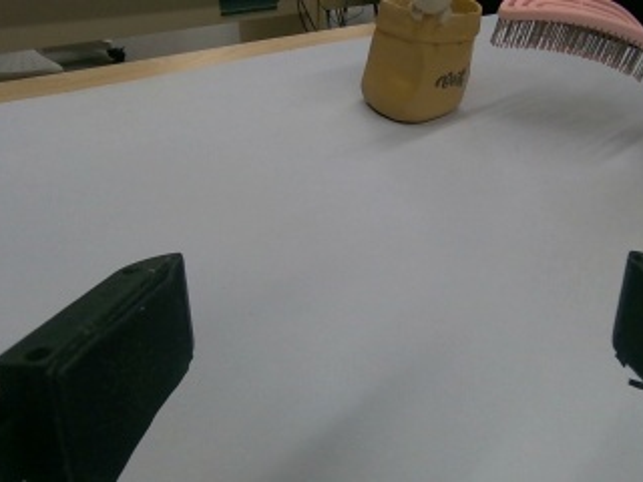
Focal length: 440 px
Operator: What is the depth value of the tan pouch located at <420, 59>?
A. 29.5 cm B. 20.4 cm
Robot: A. 29.5 cm
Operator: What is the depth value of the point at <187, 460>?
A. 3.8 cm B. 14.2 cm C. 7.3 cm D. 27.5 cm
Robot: B. 14.2 cm
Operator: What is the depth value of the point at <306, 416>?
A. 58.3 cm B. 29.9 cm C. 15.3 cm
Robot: C. 15.3 cm
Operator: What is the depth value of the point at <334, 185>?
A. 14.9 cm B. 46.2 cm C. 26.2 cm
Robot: C. 26.2 cm
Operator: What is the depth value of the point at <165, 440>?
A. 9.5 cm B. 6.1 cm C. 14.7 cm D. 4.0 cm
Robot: C. 14.7 cm
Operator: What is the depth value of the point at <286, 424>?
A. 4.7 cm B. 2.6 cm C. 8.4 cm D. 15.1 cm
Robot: D. 15.1 cm
